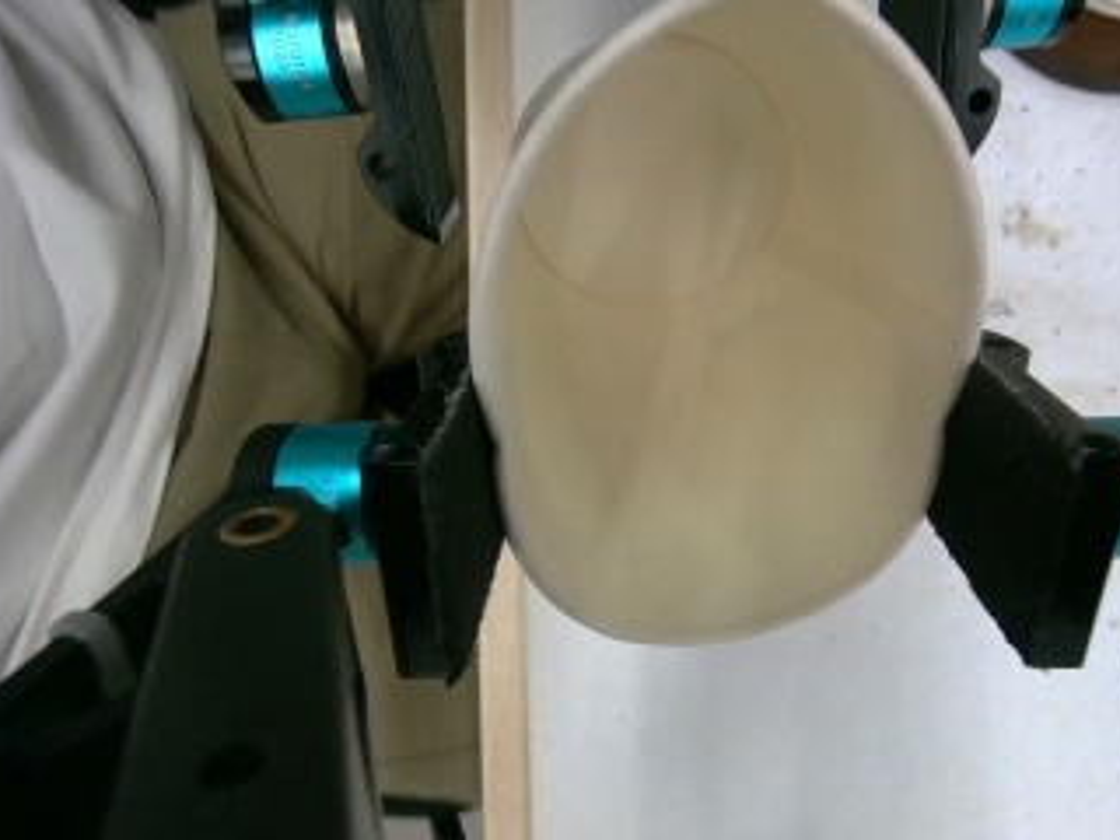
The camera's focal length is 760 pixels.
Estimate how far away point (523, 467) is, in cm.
9.2
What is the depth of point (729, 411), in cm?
11.9
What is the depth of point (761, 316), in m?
0.125
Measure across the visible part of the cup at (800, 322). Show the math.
Actual span ≈ 6.1 cm
Endpoints: (470, 322), (981, 322)
Span in the image = 981 - 470 = 511 px
